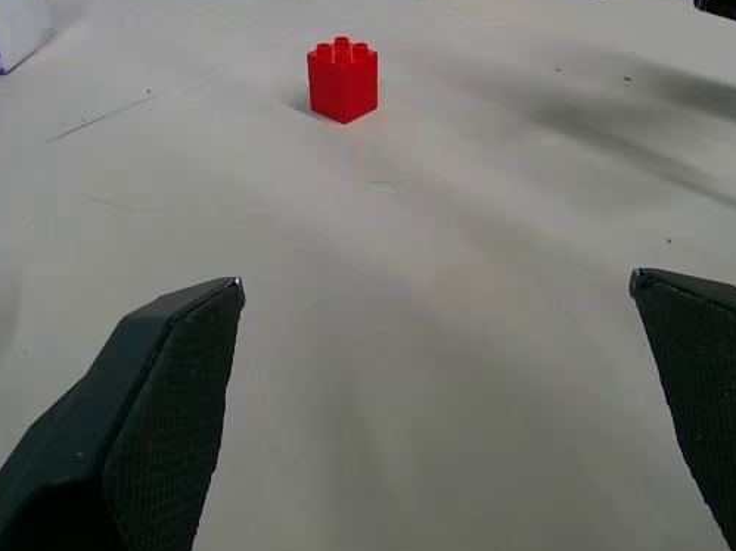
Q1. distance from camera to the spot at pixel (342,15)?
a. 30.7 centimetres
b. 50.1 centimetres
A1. b

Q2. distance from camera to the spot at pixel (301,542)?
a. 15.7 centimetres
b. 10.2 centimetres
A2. a

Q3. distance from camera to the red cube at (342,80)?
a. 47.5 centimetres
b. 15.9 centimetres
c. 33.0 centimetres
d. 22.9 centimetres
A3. c

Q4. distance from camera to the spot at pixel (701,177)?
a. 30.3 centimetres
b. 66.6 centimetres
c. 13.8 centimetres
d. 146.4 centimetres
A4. a

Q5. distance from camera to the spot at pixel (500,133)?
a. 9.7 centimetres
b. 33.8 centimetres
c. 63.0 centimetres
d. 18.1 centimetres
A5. b

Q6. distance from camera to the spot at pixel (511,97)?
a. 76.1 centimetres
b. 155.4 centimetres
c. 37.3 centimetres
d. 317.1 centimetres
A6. c

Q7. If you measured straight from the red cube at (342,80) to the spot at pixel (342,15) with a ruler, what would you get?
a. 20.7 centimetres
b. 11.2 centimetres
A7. a

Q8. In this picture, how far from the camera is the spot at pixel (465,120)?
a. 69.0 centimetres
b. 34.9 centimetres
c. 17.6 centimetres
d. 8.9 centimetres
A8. b

